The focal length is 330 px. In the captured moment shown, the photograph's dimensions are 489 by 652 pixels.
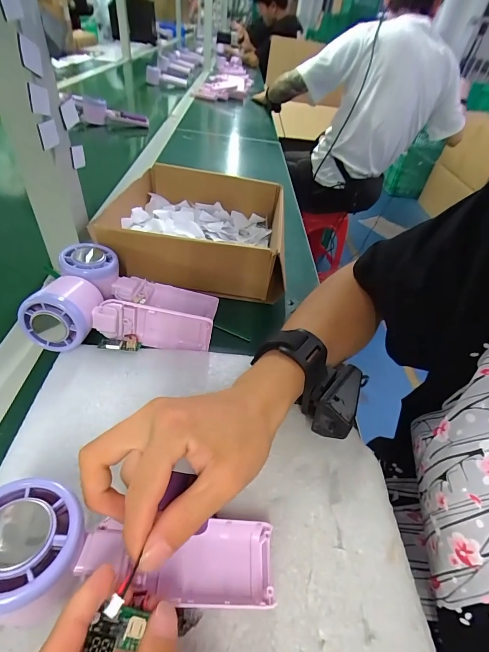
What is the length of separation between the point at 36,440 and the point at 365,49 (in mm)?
1396

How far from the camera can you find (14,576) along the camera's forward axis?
14.8 cm

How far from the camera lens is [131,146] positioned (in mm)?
938

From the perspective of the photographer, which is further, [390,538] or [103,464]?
[390,538]

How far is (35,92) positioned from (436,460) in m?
0.419

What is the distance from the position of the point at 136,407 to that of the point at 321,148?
1261 millimetres

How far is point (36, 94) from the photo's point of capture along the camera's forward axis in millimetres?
272

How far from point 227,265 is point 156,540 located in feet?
0.883

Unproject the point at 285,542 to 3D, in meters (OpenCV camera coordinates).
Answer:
(0.027, 0.144, 0.217)

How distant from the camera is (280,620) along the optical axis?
18.9cm

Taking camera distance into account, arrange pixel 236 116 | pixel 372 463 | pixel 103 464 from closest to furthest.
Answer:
1. pixel 103 464
2. pixel 372 463
3. pixel 236 116

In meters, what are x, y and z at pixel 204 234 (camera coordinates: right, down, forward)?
(-0.057, -0.131, 0.467)

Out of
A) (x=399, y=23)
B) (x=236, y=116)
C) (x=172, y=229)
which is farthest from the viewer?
(x=236, y=116)

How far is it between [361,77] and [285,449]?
1.286 m

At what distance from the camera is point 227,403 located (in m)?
0.217

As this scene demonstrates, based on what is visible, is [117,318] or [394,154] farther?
[394,154]

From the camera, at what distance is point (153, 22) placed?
2049 millimetres

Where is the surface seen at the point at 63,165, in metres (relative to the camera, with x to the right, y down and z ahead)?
(-0.185, -0.163, 0.332)

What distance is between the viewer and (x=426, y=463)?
236 mm

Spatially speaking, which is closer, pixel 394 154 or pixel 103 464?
pixel 103 464

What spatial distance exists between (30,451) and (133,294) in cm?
17.1

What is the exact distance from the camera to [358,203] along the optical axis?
127.5 cm

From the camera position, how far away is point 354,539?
22.1 centimetres
